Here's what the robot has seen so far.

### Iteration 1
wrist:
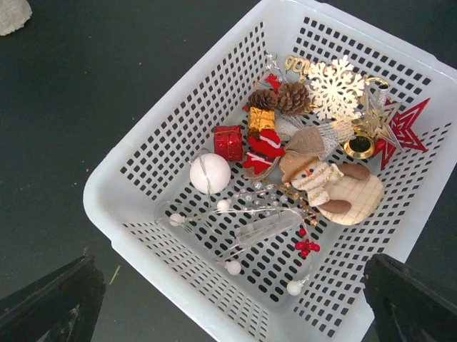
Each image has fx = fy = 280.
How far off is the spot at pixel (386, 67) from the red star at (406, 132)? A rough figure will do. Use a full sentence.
A string stretched from the red star at (406, 132) to the spot at pixel (386, 67) would measure 8 centimetres.

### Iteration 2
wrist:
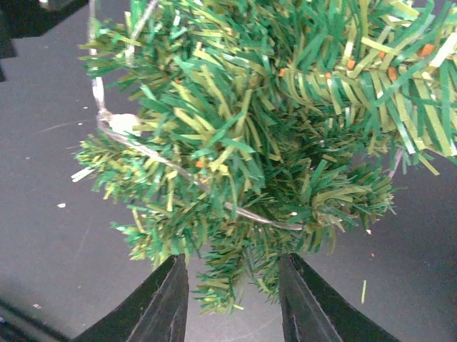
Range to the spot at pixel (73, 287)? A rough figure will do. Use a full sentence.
The range from the camera to the spot at pixel (73, 287) is 32 centimetres.
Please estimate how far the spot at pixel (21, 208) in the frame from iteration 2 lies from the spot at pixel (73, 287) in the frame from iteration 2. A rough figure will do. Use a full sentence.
Between the spot at pixel (21, 208) in the frame from iteration 2 and the spot at pixel (73, 287) in the frame from iteration 2, the distance is 13 centimetres.

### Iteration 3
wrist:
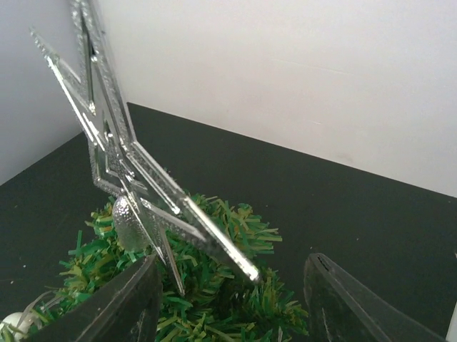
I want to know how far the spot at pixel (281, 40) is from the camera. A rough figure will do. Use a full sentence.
The range from the camera to the spot at pixel (281, 40) is 50 centimetres.
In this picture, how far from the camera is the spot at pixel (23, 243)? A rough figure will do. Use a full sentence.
In this image, the depth of the spot at pixel (23, 243) is roughly 45 centimetres.
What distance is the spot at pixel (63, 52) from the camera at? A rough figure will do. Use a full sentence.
In this image, the depth of the spot at pixel (63, 52) is roughly 65 centimetres.

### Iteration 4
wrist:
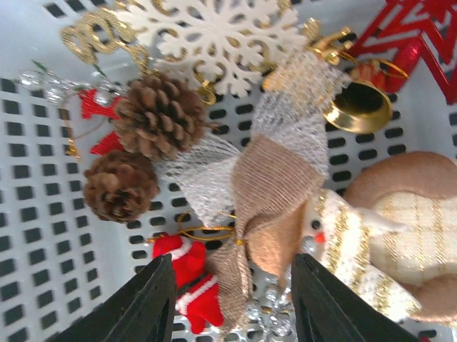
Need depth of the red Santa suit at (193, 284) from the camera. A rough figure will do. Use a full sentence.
Seen from the camera, the red Santa suit at (193, 284) lies at a depth of 15 centimetres.
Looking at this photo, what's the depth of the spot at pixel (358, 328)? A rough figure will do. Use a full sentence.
From the viewpoint of this photo, the spot at pixel (358, 328) is 5 centimetres away.
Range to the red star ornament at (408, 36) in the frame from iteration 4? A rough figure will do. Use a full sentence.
The distance between the lens and the red star ornament at (408, 36) in the frame from iteration 4 is 13 centimetres.
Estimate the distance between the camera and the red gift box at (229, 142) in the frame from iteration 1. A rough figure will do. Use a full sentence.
Seen from the camera, the red gift box at (229, 142) in the frame from iteration 1 lies at a depth of 33 centimetres.
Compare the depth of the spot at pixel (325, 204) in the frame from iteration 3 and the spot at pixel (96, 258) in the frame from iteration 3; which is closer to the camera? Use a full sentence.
From the camera's viewpoint, the closer of the spot at pixel (325, 204) in the frame from iteration 3 and the spot at pixel (96, 258) in the frame from iteration 3 is the spot at pixel (96, 258) in the frame from iteration 3.
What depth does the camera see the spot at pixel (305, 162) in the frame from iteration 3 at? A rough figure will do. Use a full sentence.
The spot at pixel (305, 162) in the frame from iteration 3 lies at roughly 60 centimetres from the camera.
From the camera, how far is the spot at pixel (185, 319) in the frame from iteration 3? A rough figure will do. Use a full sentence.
The spot at pixel (185, 319) in the frame from iteration 3 lies at roughly 14 centimetres from the camera.
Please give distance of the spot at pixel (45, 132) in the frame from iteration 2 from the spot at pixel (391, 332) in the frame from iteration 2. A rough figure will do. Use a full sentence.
The estimated distance from the spot at pixel (391, 332) in the frame from iteration 2 to the spot at pixel (45, 132) in the frame from iteration 2 is 48 centimetres.
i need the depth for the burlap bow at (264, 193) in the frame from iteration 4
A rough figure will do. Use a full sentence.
Seen from the camera, the burlap bow at (264, 193) in the frame from iteration 4 lies at a depth of 14 centimetres.
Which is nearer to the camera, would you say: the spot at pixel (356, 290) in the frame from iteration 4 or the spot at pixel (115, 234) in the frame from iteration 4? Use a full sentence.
Measured from the camera, the closer of the spot at pixel (356, 290) in the frame from iteration 4 and the spot at pixel (115, 234) in the frame from iteration 4 is the spot at pixel (356, 290) in the frame from iteration 4.
